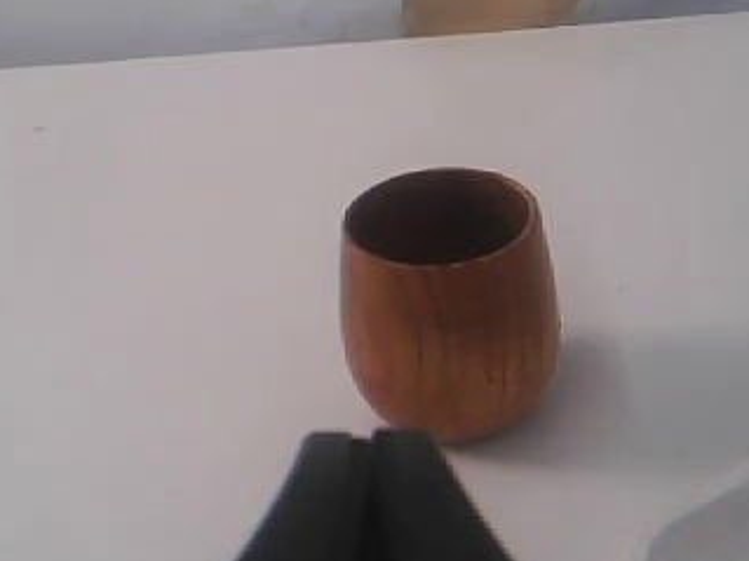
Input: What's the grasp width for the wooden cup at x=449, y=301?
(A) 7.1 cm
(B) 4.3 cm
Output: A
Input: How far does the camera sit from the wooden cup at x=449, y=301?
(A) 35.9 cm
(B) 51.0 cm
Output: A
